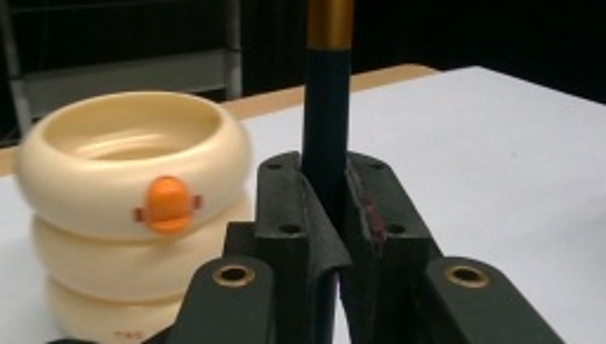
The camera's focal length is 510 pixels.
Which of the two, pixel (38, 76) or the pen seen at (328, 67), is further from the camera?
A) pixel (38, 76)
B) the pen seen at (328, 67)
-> A
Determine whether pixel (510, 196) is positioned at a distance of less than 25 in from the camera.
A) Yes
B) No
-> A
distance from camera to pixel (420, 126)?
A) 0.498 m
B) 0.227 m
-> A
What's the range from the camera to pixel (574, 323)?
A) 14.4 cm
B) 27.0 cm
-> B
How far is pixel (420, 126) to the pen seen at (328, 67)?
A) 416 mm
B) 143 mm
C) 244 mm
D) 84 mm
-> A
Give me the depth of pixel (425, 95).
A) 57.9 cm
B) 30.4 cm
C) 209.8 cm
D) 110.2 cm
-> A
